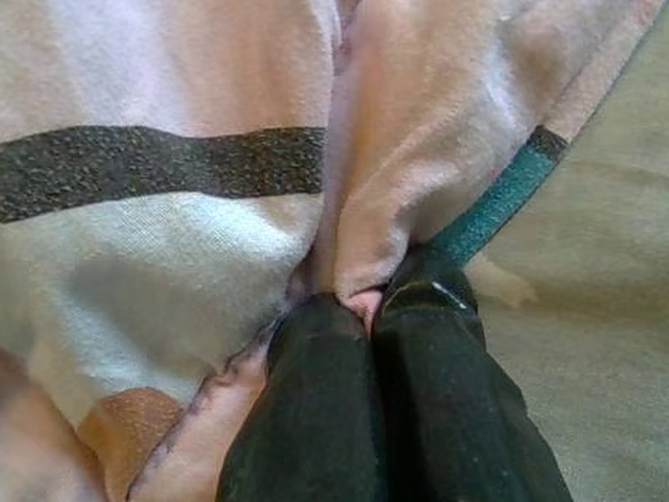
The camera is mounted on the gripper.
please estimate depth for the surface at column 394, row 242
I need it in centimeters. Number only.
8.9
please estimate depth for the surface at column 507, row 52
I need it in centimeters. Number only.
8.9
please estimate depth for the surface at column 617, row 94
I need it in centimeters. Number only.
10.2
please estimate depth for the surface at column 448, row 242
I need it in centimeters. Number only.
9.7
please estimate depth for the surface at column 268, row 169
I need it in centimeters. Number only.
8.5
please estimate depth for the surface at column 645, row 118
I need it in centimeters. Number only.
10.0
